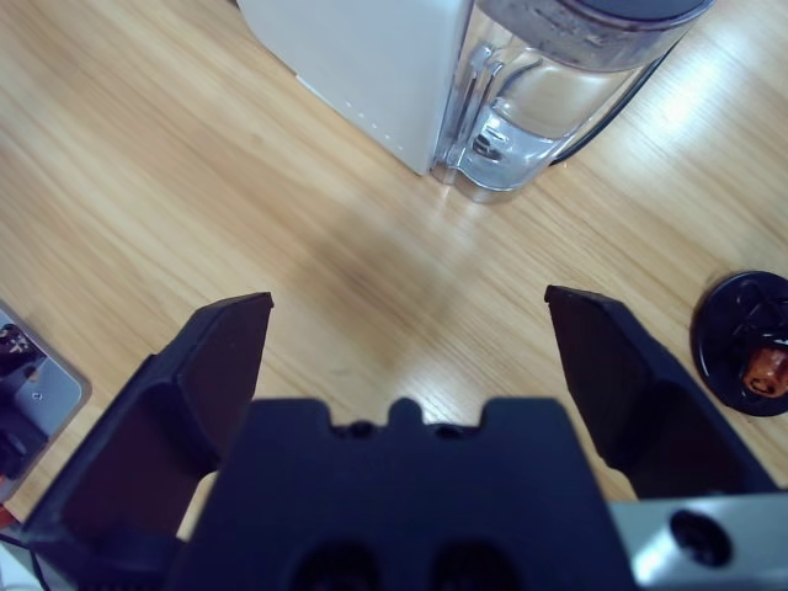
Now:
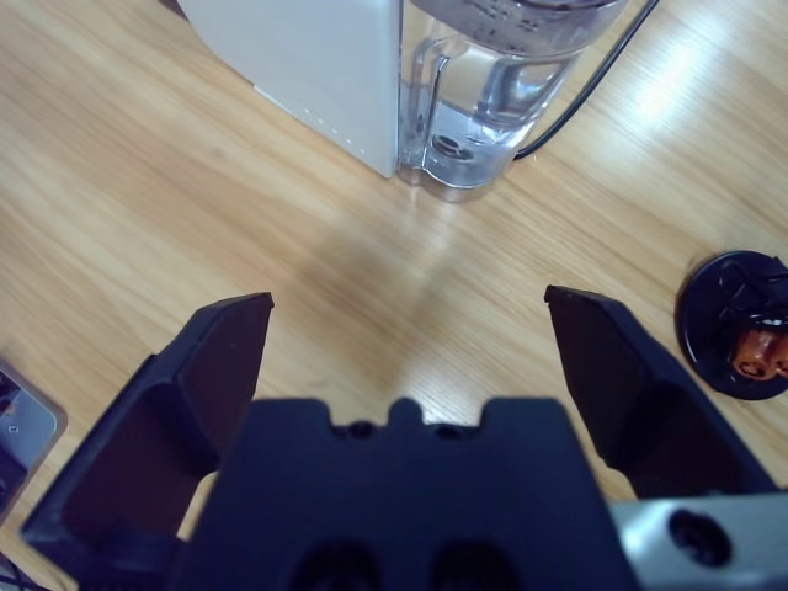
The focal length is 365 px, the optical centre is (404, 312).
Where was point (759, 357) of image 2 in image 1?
[770, 375]
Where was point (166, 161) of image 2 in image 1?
[205, 144]
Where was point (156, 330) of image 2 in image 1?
[186, 308]
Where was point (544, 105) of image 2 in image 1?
[590, 118]
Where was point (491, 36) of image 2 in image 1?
[556, 48]
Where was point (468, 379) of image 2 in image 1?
[486, 378]
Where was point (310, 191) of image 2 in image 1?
[344, 183]
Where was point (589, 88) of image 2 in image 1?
[623, 101]
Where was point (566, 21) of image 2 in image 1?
[632, 41]
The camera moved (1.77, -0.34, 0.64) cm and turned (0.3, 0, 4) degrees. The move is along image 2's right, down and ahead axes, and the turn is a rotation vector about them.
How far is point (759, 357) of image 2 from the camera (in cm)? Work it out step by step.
Match in image 1: (770, 375)
Lens distortion: too large to triangulate
Estimated depth ~ 22.8 cm
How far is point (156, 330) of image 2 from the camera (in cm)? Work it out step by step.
Match in image 1: (186, 308)
Lens distortion: small
Without the rotation = (186, 308) rotated by (-0.3, 0, -4) degrees = (186, 325)
Disparity in x = 186 - 156 = 30 px
Pixels from centre = 186 - 404 = -218 px
Depth = (focal length * move right - pixels from centre * move ahead) / disparity = (365 * 1.77 - (-218) * 0.64) / 30 = (646.05 - (-139.52)) / 30 = 785.57 / 30 = 26.2 cm
